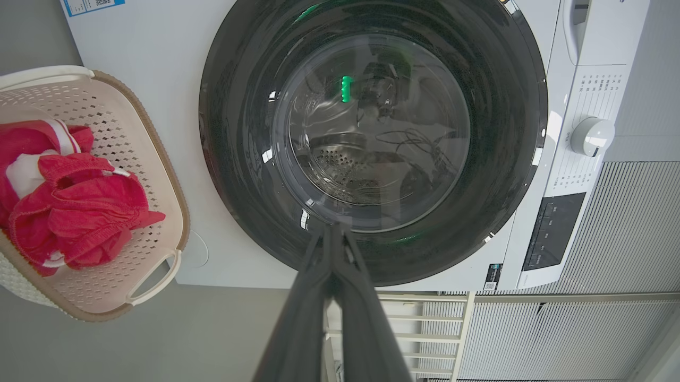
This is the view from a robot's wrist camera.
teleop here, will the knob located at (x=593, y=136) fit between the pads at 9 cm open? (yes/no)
Yes.
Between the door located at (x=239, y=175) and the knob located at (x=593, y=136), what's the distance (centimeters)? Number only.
48.5
